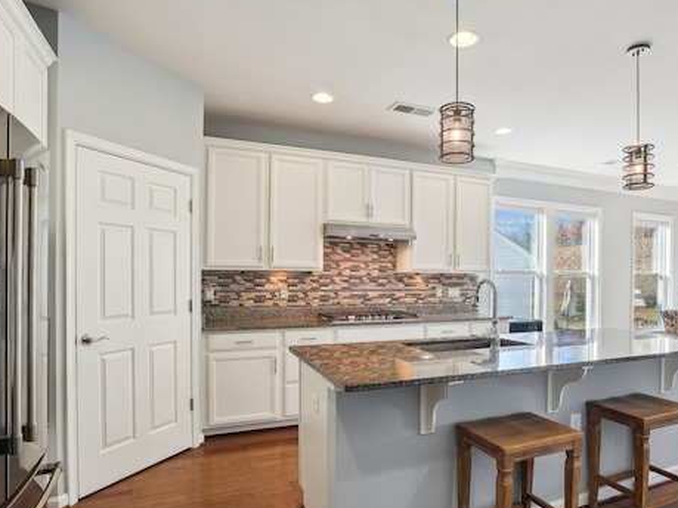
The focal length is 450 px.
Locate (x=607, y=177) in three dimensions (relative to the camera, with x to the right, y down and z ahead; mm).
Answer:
(3630, -1024, 5796)

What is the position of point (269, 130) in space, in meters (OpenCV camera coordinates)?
(-0.63, -1.15, 4.36)

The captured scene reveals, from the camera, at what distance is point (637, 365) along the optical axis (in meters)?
2.48

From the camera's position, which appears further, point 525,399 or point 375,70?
point 375,70

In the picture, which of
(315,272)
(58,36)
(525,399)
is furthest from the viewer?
(315,272)

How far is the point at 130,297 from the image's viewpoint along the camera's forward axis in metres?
3.01

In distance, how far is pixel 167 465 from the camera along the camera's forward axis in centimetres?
310

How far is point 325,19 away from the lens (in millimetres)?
2553

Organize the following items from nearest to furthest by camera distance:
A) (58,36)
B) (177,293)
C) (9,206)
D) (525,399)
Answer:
(9,206)
(525,399)
(58,36)
(177,293)

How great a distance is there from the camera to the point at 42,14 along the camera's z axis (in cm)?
265

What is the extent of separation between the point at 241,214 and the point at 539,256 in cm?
379

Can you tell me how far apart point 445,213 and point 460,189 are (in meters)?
0.31

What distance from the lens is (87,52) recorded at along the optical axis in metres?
2.82

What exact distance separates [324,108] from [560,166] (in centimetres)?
322

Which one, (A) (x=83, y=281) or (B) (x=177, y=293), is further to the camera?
(B) (x=177, y=293)

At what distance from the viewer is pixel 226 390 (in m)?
3.59

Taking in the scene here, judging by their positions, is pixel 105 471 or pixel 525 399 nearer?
pixel 525 399

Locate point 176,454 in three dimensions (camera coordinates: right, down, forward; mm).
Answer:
(-1152, 1441, 3281)

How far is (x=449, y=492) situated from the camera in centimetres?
204

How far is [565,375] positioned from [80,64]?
319 cm

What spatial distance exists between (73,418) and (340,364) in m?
1.70

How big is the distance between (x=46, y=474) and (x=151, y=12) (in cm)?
229

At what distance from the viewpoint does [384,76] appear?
10.5 ft
